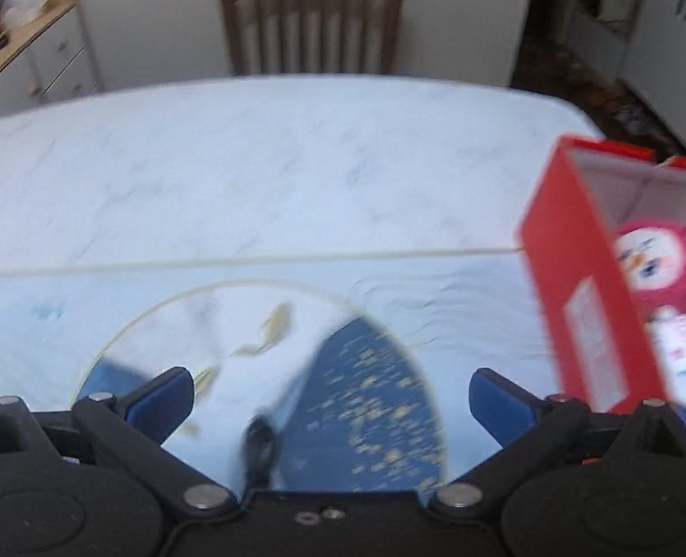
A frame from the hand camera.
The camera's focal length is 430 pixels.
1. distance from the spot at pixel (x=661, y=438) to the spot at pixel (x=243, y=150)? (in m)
0.414 m
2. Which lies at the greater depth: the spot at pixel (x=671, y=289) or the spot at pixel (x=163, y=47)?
the spot at pixel (x=163, y=47)
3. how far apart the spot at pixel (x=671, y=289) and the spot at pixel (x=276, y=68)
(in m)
1.091 m
